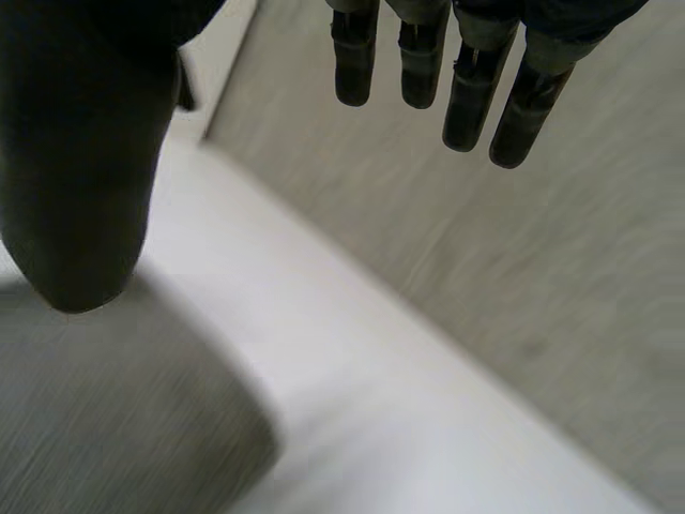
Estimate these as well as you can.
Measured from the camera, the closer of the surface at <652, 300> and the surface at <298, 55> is the surface at <652, 300>.
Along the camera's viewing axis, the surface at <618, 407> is 538 millimeters out.
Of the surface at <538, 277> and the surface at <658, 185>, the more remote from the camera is the surface at <538, 277>.
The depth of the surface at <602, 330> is 546 millimeters.
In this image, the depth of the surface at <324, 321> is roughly 516 millimeters.
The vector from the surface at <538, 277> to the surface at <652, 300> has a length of 131 millimeters.
